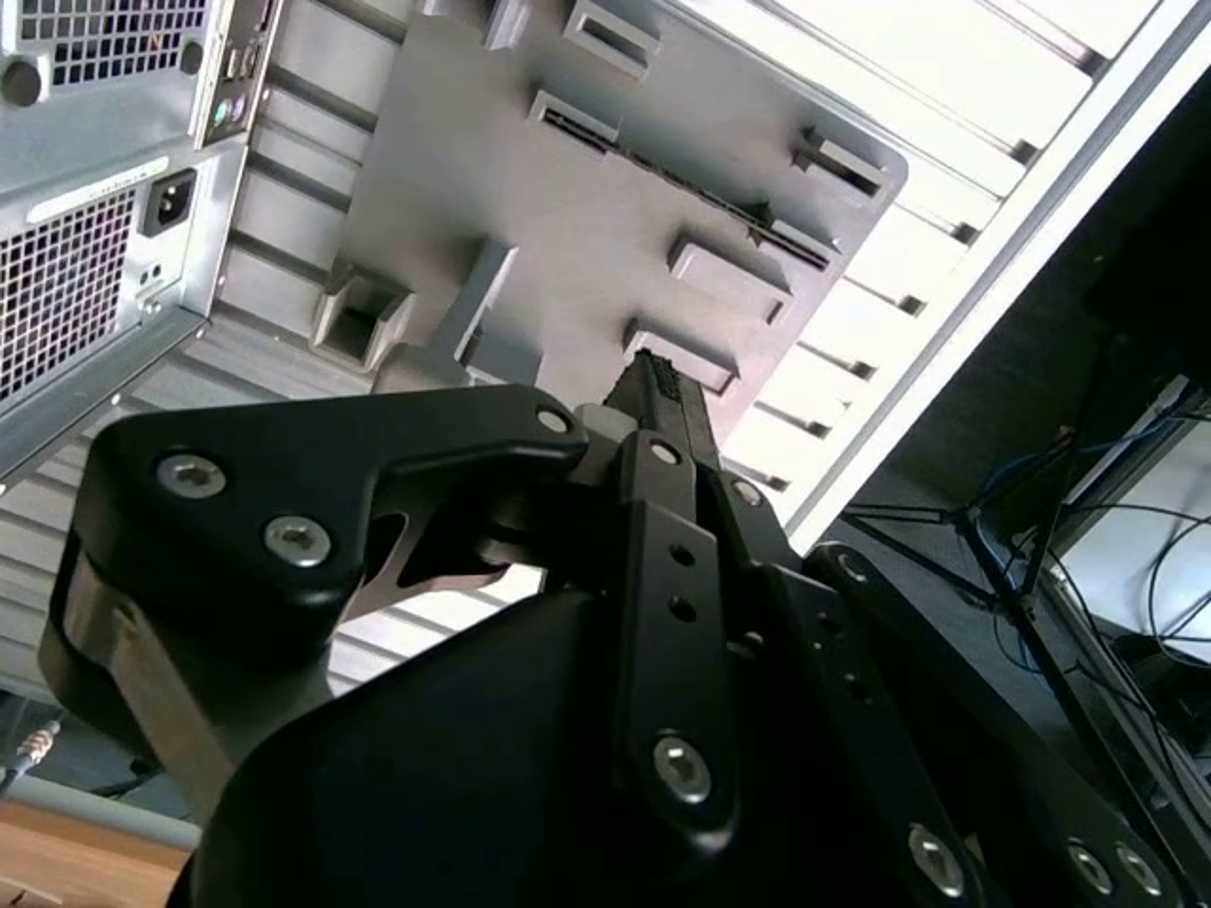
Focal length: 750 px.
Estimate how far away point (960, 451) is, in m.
1.34
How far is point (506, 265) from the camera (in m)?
0.34
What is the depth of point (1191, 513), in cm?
124.8
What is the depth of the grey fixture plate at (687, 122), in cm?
33.9
